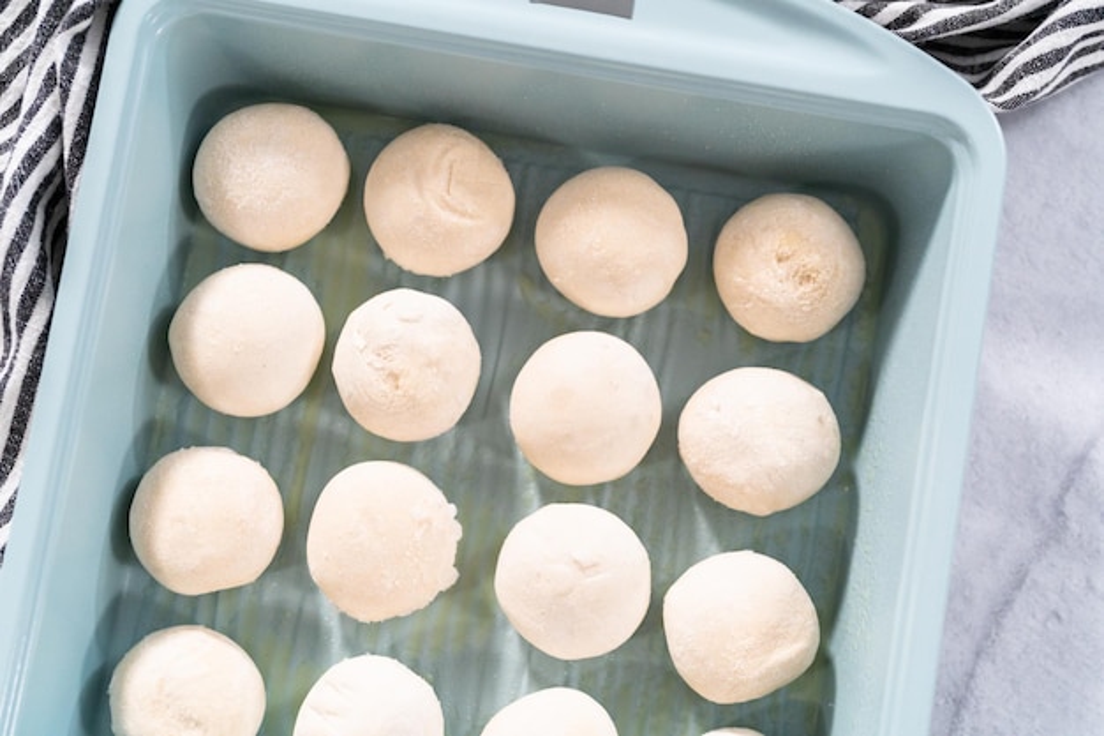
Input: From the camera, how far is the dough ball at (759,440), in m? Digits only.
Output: 0.591
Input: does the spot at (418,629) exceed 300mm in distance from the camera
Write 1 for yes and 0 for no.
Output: 1
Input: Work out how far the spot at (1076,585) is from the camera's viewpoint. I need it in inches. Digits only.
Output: 24.6
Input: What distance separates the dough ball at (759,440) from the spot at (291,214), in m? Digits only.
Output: 0.157
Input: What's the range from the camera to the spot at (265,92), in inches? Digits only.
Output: 24.4
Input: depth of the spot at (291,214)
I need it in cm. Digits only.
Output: 60.4
